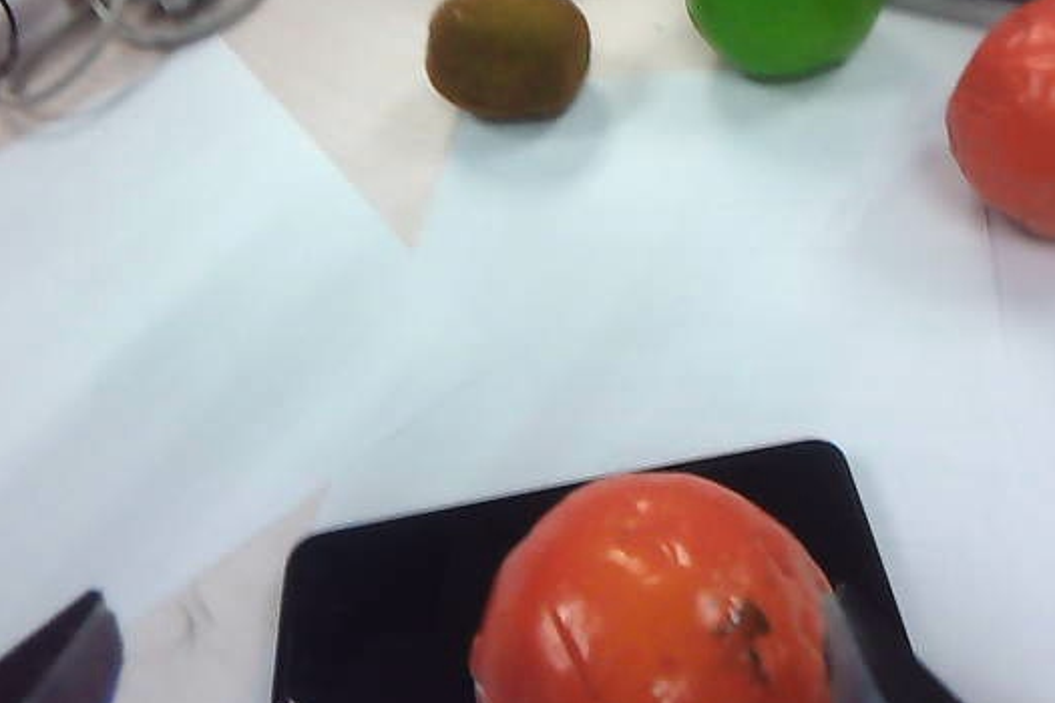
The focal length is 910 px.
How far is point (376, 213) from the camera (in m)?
0.385
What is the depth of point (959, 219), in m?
0.317
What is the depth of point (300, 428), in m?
0.320
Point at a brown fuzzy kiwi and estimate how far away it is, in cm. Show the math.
Pixel: (507, 57)
Edges: (427, 52), (589, 52)
Size in the image = 589 − 427 = 162 px
Physical size ≈ 6.8 cm
Depth = focal length × physical size ÷ size in the image = 910 × 6.8 ÷ 162 = 38.2 cm
